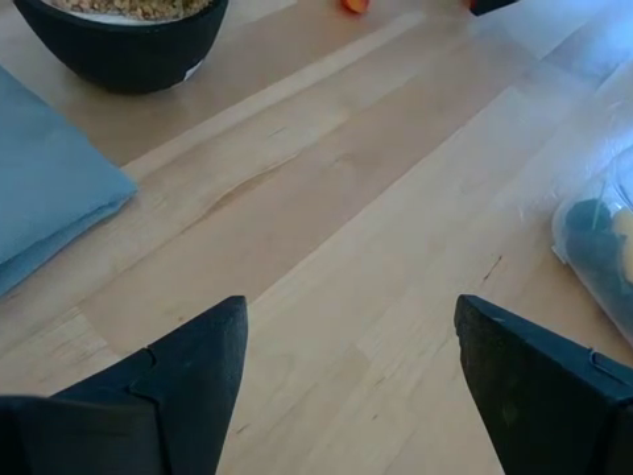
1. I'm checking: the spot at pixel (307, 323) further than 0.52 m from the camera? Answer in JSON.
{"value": false}
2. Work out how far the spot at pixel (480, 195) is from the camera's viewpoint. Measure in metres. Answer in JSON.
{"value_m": 0.282}
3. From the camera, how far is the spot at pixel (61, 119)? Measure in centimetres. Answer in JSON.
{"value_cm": 20.5}
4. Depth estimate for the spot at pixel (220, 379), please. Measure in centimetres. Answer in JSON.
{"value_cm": 8.8}
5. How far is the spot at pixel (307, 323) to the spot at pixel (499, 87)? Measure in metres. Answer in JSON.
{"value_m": 0.251}
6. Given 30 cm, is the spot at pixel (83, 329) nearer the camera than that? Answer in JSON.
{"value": true}
